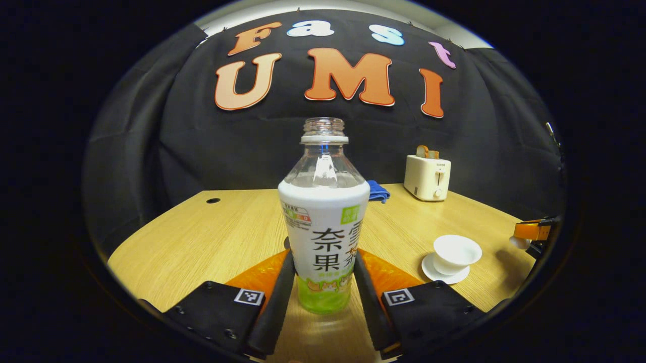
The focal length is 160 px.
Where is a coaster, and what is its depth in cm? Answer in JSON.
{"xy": [431, 276], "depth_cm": 15.1}
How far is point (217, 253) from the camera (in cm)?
22.8
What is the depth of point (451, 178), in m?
0.719
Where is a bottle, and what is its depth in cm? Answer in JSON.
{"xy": [324, 188], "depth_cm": 8.1}
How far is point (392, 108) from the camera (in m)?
0.556
